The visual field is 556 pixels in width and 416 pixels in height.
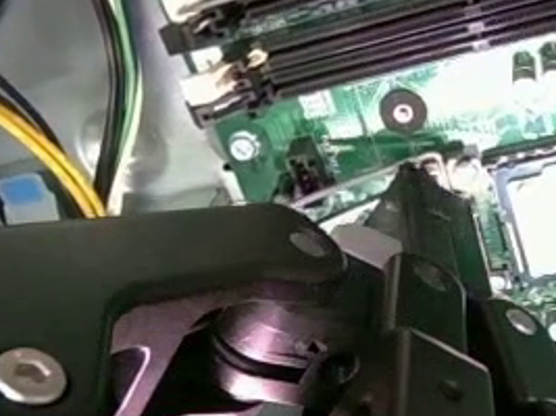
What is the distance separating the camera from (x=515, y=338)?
0.12m

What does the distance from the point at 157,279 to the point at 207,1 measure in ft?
0.33

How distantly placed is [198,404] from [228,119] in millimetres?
120

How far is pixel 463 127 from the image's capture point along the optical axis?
0.21 metres

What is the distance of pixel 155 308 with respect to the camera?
3.71 inches

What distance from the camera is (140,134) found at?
0.782 ft

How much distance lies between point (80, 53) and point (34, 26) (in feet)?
0.04

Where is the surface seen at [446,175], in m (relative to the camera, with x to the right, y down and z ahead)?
(0.044, -0.008, 0.211)

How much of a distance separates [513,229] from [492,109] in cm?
3.3

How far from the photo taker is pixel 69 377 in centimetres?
7.6

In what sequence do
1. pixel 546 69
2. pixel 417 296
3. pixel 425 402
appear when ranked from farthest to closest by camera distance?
pixel 546 69
pixel 417 296
pixel 425 402

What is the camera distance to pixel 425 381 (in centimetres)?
9.1

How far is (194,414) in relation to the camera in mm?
109

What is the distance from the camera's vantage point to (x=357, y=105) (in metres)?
0.21

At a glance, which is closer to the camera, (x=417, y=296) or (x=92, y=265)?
(x=92, y=265)

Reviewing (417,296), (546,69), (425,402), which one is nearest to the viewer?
(425,402)

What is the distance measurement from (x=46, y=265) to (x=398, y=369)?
0.131 ft

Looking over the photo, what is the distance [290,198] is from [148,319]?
5.16 inches

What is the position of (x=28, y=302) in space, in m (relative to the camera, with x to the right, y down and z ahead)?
(-0.024, 0.009, 0.083)

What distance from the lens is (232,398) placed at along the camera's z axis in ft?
0.37

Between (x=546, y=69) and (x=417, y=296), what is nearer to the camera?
(x=417, y=296)

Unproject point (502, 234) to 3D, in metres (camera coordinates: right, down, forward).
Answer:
(0.061, 0.007, 0.218)
